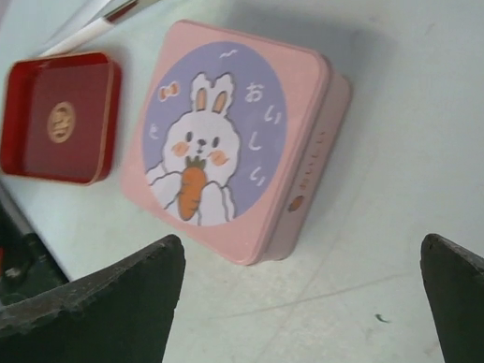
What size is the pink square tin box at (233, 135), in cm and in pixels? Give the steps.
Actual size ≈ 17.6 cm
Opposite edges: (196, 239), (268, 39)
Size in the image = √((268 − 196)² + (239 − 39)²) = 213 px
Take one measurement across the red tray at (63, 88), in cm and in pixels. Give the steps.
Actual size ≈ 17.1 cm
Opposite edges: (52, 179), (67, 55)
Size in the image = √((67 − 52)² + (179 − 55)²) = 125 px
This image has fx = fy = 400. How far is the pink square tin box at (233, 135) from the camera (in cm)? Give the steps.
Distance from the camera = focal length × actual size / size in the image = 400 × 17.6 / 213 = 33.1 cm
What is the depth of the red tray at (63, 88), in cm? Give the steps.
Distance from the camera = focal length × actual size / size in the image = 400 × 17.1 / 125 = 54.7 cm
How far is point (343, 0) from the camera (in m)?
0.37
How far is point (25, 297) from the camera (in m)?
0.56
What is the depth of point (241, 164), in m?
0.33
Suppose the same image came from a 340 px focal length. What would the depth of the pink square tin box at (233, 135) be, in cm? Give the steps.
Distance from the camera = focal length × actual size / size in the image = 340 × 17.6 / 213 = 28.1 cm
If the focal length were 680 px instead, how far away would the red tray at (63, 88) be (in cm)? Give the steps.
Distance from the camera = focal length × actual size / size in the image = 680 × 17.1 / 125 = 93.0 cm
